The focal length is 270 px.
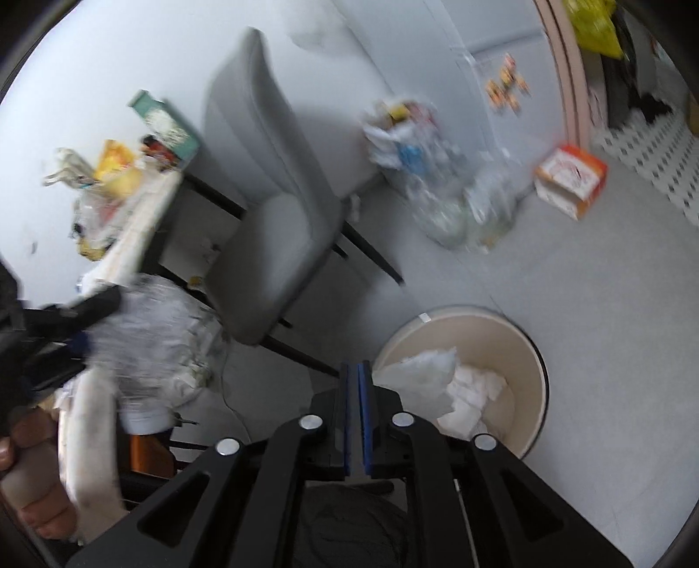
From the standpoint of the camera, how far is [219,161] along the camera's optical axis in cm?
70.4

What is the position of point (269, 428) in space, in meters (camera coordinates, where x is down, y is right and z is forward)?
(0.505, -0.316, 0.936)

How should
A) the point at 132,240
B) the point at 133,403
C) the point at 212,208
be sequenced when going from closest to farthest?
the point at 133,403 < the point at 132,240 < the point at 212,208

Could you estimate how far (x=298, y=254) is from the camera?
56.5cm

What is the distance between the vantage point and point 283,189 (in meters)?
0.752

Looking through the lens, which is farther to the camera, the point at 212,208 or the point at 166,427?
the point at 212,208

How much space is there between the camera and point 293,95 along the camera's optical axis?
79.8 cm

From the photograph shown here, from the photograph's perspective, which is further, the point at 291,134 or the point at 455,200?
the point at 455,200

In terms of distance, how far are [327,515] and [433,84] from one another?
1.031 m

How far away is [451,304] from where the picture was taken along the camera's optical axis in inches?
31.21

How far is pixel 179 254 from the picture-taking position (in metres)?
1.121

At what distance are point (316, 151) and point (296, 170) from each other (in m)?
0.665

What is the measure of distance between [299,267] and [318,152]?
711mm

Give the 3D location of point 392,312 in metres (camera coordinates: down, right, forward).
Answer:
(0.042, 0.146, 0.896)

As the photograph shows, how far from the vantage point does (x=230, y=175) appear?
0.742m

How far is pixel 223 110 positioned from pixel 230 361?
1.116 metres

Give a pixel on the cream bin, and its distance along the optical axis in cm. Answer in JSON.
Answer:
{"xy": [530, 349], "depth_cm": 26.5}

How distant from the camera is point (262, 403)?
101.1cm
